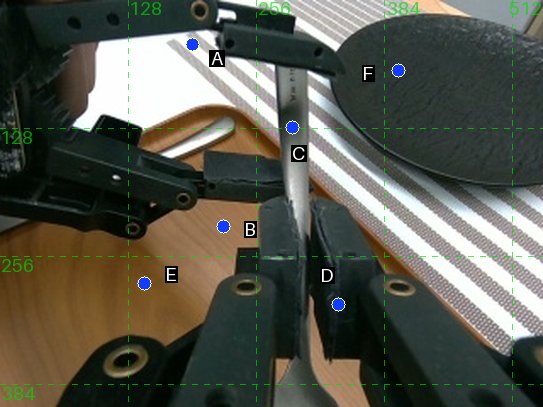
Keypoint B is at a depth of 24.0 centimeters.
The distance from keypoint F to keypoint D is 30.3 centimeters.
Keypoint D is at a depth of 7.0 centimeters.
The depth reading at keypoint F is 32.3 centimeters.
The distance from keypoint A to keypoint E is 25.1 centimeters.
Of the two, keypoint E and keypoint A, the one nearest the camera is keypoint E.
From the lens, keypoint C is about 13.0 centimeters away.
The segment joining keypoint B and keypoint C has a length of 12.4 centimeters.
